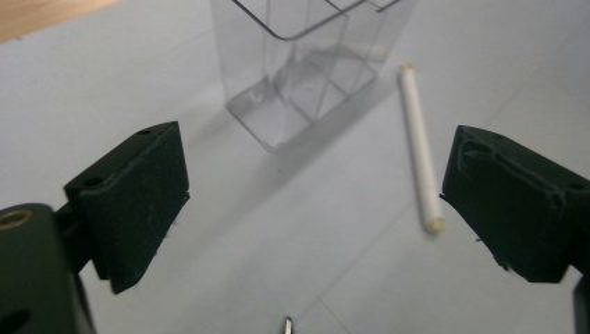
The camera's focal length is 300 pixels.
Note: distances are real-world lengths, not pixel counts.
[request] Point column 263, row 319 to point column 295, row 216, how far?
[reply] 2.5 inches
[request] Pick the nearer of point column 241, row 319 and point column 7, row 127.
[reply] point column 241, row 319
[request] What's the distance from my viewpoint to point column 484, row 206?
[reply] 3.1 inches
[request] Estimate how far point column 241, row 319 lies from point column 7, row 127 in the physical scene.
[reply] 8.0 inches
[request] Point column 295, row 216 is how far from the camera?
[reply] 7.9 inches
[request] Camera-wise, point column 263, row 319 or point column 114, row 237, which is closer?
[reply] point column 114, row 237
